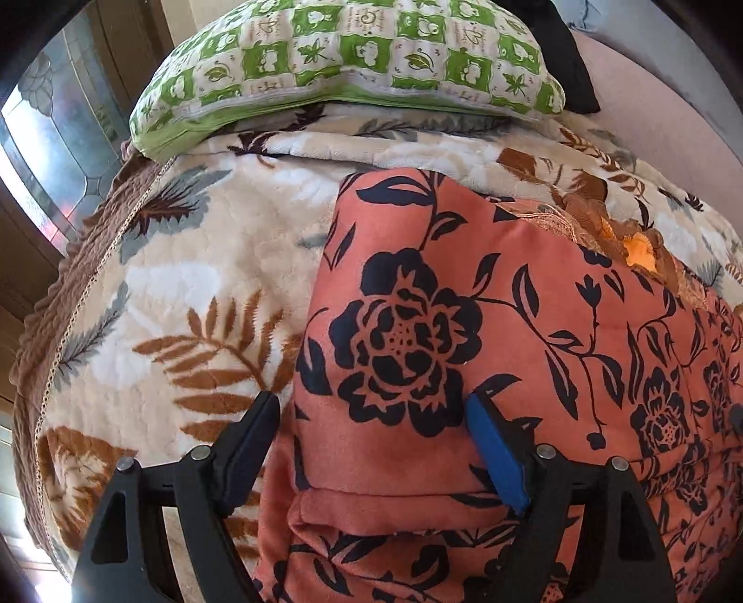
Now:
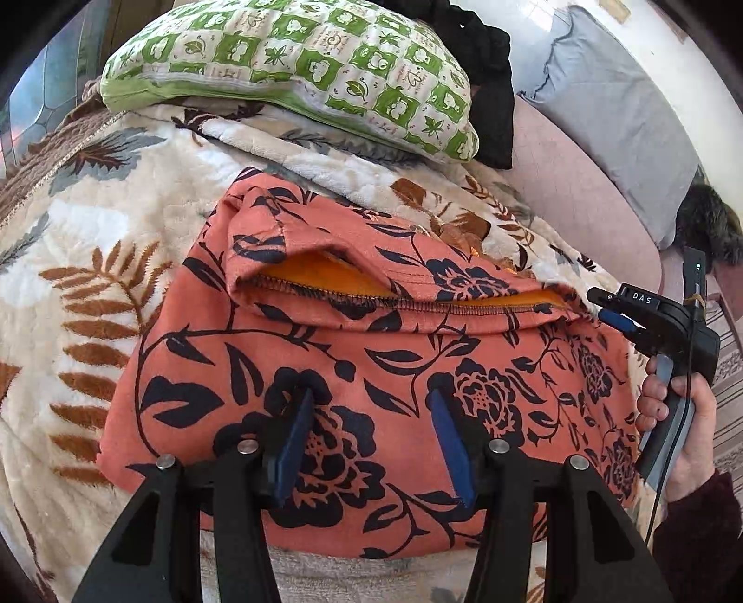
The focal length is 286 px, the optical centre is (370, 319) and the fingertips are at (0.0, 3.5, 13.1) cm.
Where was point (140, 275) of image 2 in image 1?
[249, 333]
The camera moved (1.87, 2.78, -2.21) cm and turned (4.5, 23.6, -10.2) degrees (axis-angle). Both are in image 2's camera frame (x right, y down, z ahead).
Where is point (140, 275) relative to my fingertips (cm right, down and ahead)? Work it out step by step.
In image 1: (249, 333)
Lens distortion: too large to triangulate
Estimated depth: about 12.9 cm
Right of the camera: about -13.8 cm
Down from the camera: about -2.6 cm
Offset = (right, down, depth) - fingertips = (-13.8, -2.6, 12.9) - (0.0, 3.5, 13.1) = (-13.8, -6.1, -0.2) cm
Is that point where the fingertips would close? no
